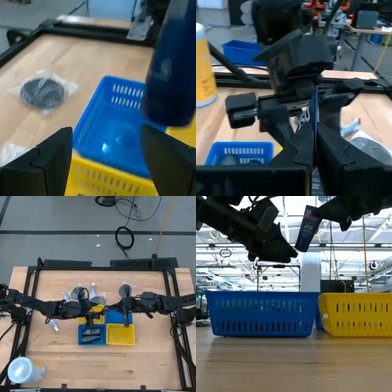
What planar nudge makes the fingers point straight at the bottle at (180,60)?
a. 0.04 m left and 0.04 m down
b. 0.04 m left and 0.04 m up
c. 0.04 m right and 0.04 m down
d. 0.04 m right and 0.04 m up

d

